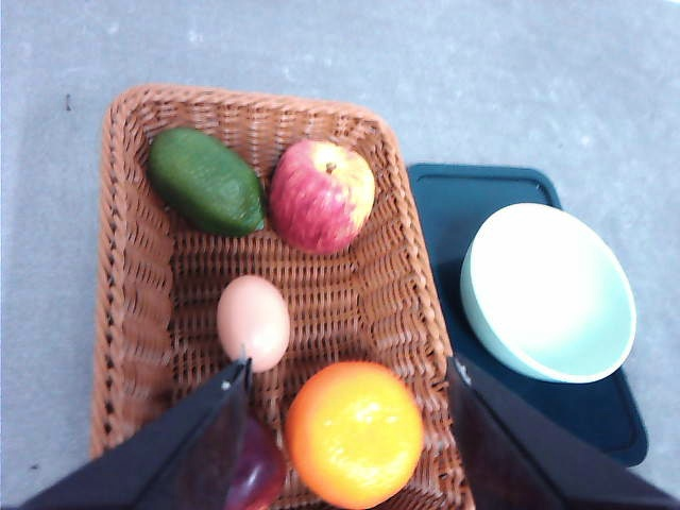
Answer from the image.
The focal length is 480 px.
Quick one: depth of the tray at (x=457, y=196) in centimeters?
44.4 centimetres.
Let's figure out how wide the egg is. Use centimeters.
4.3 centimetres.
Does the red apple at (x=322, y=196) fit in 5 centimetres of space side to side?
Nope.
